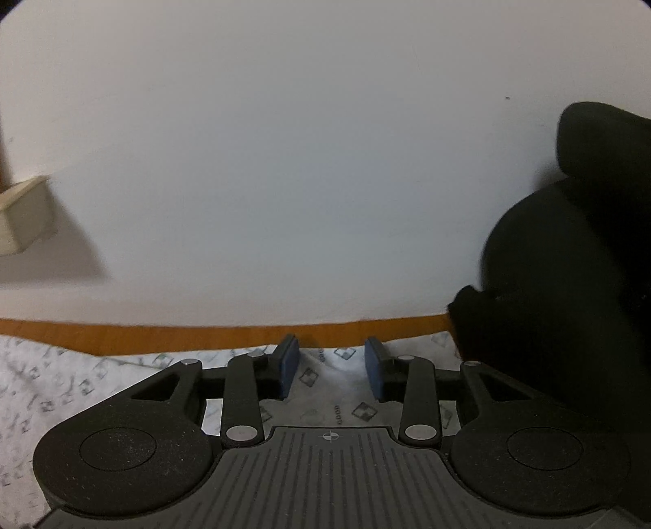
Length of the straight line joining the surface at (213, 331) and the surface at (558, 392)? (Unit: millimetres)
about 168 mm

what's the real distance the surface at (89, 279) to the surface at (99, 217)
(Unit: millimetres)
about 39 mm

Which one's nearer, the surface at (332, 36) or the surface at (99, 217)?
the surface at (332, 36)

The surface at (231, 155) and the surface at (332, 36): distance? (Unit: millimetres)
about 56 mm

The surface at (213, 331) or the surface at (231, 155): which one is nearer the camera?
the surface at (231, 155)

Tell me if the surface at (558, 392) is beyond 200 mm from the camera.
no

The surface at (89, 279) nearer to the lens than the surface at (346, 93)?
no

